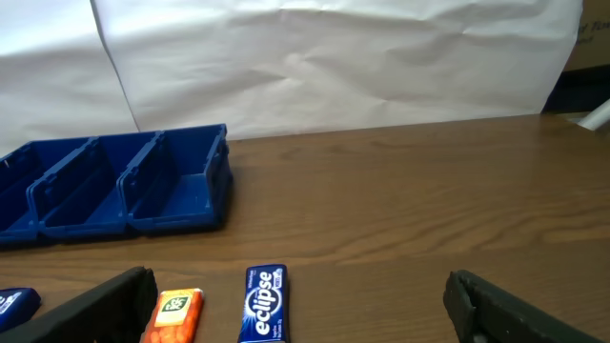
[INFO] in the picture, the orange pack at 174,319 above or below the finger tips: below
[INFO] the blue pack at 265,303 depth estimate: 260 mm
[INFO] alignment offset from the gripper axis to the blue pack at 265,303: 34 mm to the left / 144 mm down
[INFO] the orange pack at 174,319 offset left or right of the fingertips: 110 mm to the left
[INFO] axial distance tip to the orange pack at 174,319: 96 mm
